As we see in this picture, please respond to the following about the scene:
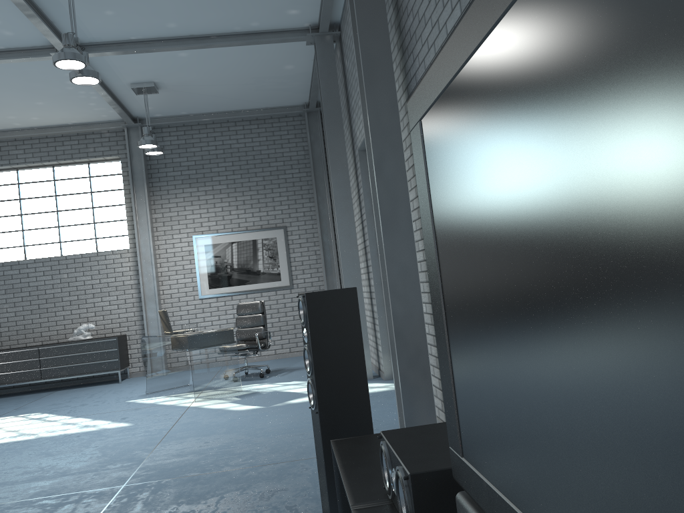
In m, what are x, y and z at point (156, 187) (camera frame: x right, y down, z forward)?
(-2.95, -1.10, 9.44)

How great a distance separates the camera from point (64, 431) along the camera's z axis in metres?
5.52

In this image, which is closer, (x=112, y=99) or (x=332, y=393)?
(x=332, y=393)

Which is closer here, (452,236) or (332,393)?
(452,236)

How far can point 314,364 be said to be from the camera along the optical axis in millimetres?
2604

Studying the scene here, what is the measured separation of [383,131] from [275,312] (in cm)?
612

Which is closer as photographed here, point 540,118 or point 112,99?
point 540,118

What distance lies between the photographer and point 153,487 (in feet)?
11.5

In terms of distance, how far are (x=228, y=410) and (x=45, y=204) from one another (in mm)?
5760

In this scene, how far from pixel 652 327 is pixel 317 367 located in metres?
2.22

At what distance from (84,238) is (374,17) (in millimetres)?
7244

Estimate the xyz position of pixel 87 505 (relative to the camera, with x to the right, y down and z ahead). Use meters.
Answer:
(-1.43, 1.40, 3.32)

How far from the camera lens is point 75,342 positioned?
8665 millimetres

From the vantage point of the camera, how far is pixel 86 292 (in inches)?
364

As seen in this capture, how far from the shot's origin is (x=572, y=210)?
569 mm

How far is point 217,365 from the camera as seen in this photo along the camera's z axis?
6520 millimetres

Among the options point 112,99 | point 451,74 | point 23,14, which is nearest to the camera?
point 451,74

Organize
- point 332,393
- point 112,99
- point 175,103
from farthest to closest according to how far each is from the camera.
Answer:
point 175,103 > point 112,99 > point 332,393

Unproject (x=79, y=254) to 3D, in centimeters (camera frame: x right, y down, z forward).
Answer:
(-418, -4, 941)

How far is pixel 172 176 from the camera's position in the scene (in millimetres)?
9475

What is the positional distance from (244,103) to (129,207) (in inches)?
96.5

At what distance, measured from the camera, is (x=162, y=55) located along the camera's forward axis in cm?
700

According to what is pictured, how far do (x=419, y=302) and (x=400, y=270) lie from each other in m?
0.24
